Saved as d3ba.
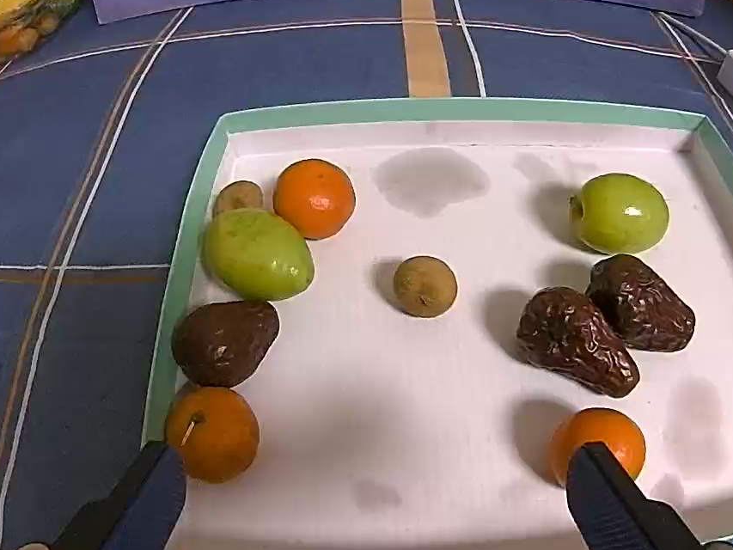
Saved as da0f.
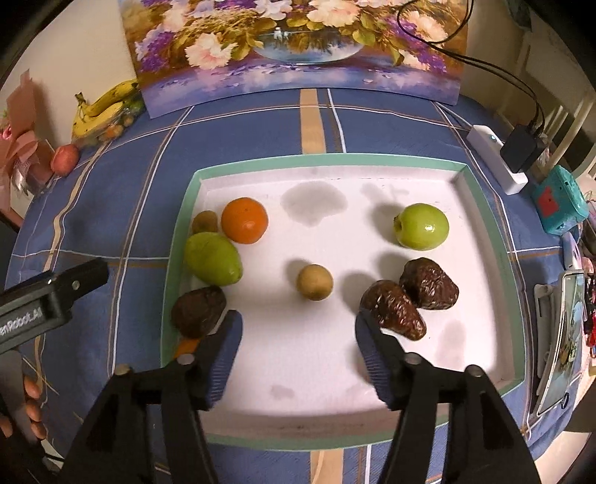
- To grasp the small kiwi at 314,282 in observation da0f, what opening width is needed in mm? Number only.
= 27
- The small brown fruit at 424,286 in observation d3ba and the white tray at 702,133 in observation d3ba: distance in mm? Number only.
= 210
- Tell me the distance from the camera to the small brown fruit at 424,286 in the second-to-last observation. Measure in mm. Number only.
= 216
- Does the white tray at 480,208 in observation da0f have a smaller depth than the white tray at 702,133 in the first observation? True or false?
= true
